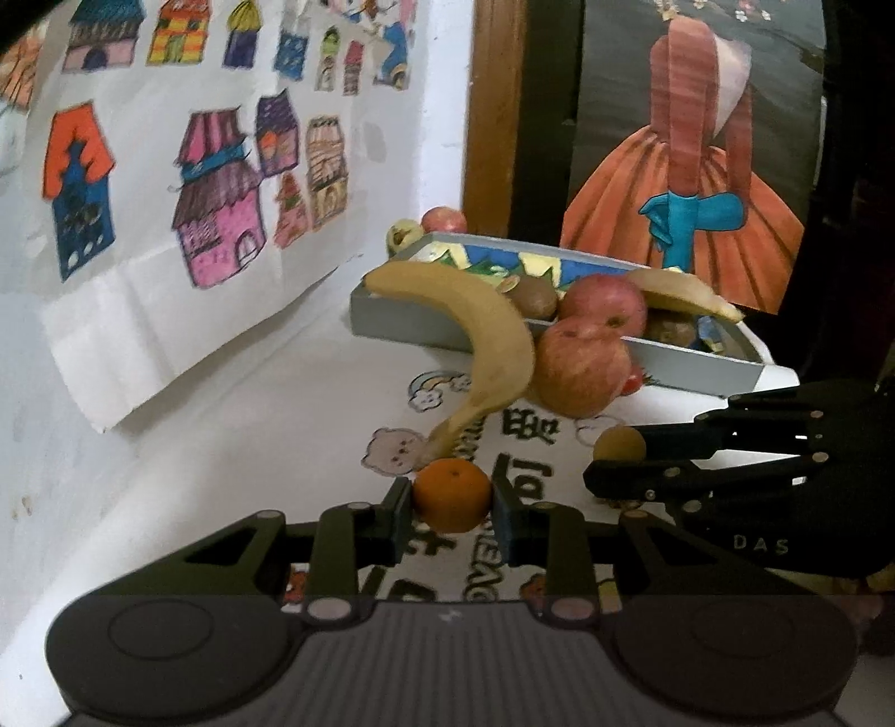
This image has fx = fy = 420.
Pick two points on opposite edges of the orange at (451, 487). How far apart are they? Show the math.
Physical size ≈ 2.8 cm
Edge pixels: (451, 458), (451, 533)
Size in pixels = 533 - 458 = 75 px
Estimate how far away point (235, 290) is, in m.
0.239
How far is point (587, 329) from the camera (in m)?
0.253
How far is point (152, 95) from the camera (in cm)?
12.8
